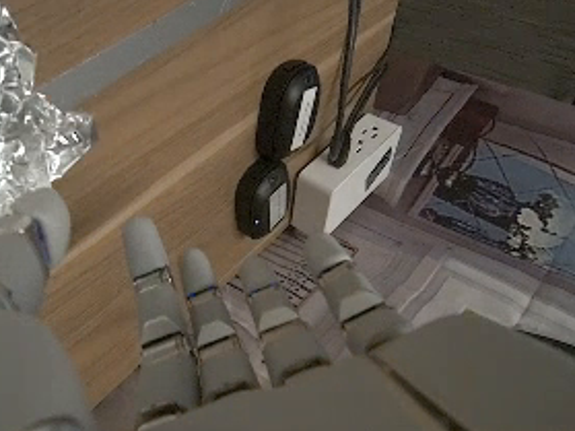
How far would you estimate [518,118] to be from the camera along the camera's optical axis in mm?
707

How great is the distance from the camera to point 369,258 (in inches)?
22.44

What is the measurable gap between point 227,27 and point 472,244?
1.286 ft

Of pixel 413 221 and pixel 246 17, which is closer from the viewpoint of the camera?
pixel 246 17

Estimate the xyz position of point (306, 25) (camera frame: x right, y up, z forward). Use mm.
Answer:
(9, 144, 425)

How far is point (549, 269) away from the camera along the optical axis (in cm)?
58.1

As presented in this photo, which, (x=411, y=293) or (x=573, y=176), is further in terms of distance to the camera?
(x=573, y=176)

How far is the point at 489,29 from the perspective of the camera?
5.870ft

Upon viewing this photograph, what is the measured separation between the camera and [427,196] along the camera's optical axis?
649mm

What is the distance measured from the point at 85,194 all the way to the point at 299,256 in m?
0.317

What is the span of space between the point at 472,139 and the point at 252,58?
1.327 feet

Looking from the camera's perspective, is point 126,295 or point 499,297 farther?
point 499,297

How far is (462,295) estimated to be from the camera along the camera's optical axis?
52.9cm

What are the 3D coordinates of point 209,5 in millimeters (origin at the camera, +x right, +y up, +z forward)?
(-54, 125, 314)

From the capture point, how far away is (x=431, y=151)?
682 mm

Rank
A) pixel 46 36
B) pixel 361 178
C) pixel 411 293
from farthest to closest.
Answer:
pixel 361 178 → pixel 411 293 → pixel 46 36

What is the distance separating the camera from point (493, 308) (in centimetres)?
51.9

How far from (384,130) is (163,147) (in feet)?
1.101

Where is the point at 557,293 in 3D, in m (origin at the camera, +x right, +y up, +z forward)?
(0.267, -0.080, 0.552)

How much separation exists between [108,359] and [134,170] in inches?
6.76

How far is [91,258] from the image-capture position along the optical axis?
30.9 centimetres

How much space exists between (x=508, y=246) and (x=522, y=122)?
179mm

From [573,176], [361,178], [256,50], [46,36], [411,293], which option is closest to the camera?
[46,36]
